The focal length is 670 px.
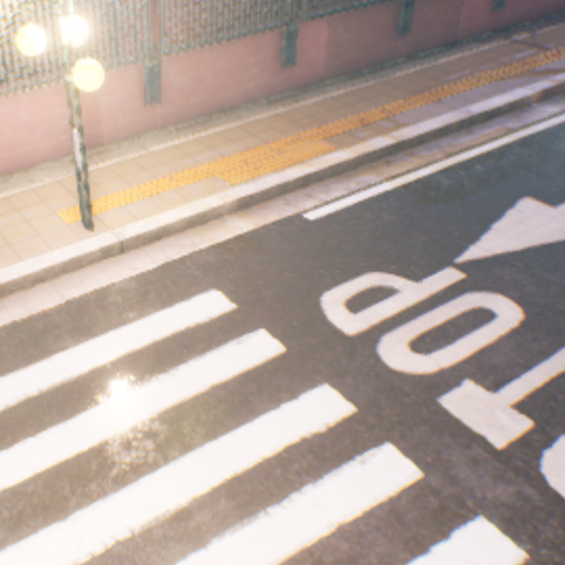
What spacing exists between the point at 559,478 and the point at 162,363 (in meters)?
3.02

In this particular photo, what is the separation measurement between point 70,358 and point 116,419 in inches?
33.2

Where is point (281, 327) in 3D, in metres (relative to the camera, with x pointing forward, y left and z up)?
(6.32, 0.06, -0.40)

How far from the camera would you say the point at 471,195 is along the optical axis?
336 inches

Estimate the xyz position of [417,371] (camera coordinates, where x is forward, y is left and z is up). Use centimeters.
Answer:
(602, -104, -73)

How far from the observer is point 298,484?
195 inches

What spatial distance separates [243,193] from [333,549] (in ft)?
14.3

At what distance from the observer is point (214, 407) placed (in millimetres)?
5452

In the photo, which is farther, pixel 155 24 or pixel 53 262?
pixel 155 24

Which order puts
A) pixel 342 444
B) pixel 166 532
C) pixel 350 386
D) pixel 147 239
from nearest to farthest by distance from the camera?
pixel 166 532
pixel 342 444
pixel 350 386
pixel 147 239

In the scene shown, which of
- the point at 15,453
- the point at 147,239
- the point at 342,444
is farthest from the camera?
the point at 147,239

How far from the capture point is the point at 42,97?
302 inches

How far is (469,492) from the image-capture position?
5087mm

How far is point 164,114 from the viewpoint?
903 cm

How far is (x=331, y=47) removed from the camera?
34.5 ft

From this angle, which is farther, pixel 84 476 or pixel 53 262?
pixel 53 262

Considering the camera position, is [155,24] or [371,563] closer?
[371,563]

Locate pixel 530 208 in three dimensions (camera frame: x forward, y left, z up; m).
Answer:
(8.36, -2.66, 0.86)

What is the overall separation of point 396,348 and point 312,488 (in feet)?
5.68

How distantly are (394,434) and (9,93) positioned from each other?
545 centimetres

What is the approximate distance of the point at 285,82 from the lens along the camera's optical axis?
10.2 m

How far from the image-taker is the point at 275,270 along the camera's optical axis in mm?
7027

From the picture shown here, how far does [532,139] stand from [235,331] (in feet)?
18.7
